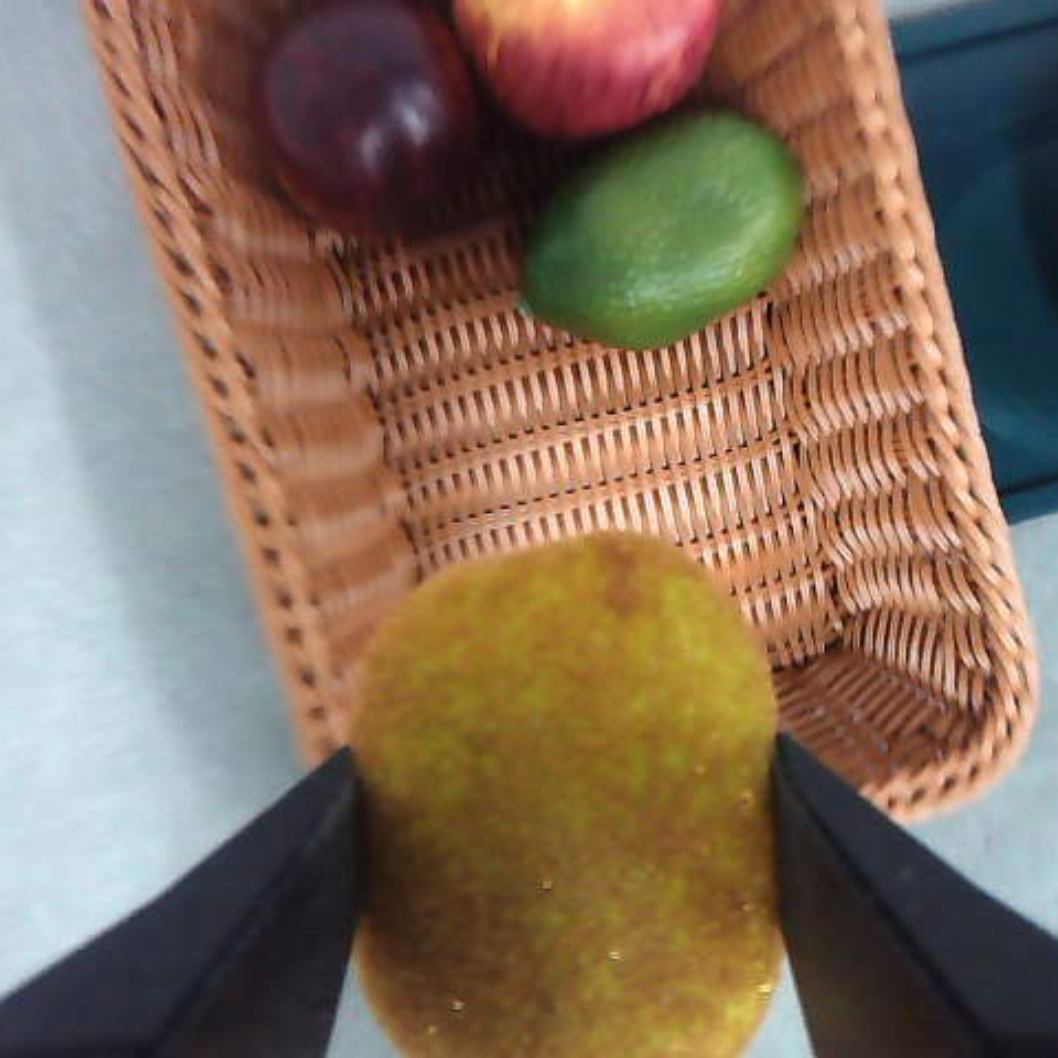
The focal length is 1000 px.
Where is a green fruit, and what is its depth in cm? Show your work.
Pixel: (673, 230)
Endpoints: (531, 310), (792, 158)
Apparent size = sqrt((792 - 531)^2 + (310 - 158)^2) = 302 px
Physical size: about 8.1 cm
Distance from the camera = focal length * physical size / apparent size = 1000 * 8.1 / 302 = 26.8 cm
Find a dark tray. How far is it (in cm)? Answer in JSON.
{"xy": [1021, 89], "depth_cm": 32.5}
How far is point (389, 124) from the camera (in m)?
0.253
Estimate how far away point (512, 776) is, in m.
0.112
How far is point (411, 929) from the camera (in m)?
0.111
